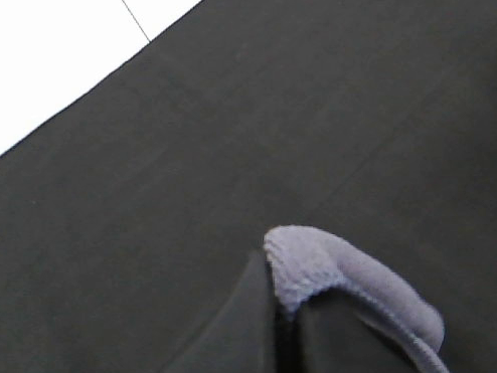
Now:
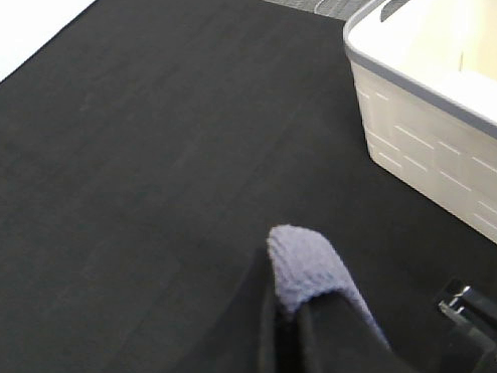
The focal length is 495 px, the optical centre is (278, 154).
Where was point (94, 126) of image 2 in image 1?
[247, 71]
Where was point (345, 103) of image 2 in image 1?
out of view
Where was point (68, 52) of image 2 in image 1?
[229, 2]
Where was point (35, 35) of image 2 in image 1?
out of view
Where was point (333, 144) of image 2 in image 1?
[481, 111]
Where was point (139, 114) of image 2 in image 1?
[289, 64]
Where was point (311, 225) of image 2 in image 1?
[448, 187]
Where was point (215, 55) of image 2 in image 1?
[367, 13]
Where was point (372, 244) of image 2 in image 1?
out of view
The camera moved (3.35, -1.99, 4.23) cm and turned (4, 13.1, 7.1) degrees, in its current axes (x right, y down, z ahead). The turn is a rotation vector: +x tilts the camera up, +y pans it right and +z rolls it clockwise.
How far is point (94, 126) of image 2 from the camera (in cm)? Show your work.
Same point in image 1: (247, 71)
Lens distortion: small
With the camera's turn undone = (247, 71) rotated by (-4, -13.1, -7.1) degrees = (122, 115)
Parallax in x = 122 - 94 = 28 px
Pixels from centre = 122 - 278 = -156 px
Depth = (focal length · move right - pixels from centre · move ahead) / parallax = (495 · 3.35 - (-156) · 4.23) / 28 = (1658.25 - (-659.88)) / 28 = 2318.13 / 28 = 82.8 cm
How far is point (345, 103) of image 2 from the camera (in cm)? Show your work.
Same point in image 1: out of view, so can't triangulate
Depth ≈ 75.7 cm
